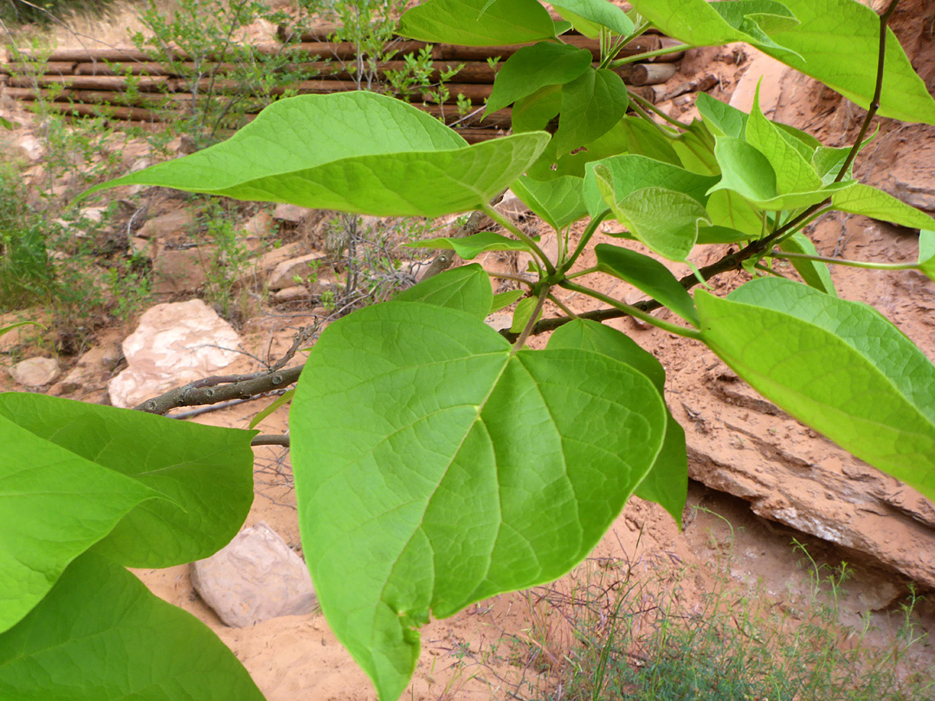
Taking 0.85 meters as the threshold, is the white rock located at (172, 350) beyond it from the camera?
yep
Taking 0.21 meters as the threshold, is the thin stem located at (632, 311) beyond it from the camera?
yep
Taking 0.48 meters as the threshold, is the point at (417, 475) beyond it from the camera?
nope
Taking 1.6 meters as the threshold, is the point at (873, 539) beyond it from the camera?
nope
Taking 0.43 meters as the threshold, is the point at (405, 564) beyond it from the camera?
nope
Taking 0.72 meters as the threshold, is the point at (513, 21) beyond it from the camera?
nope
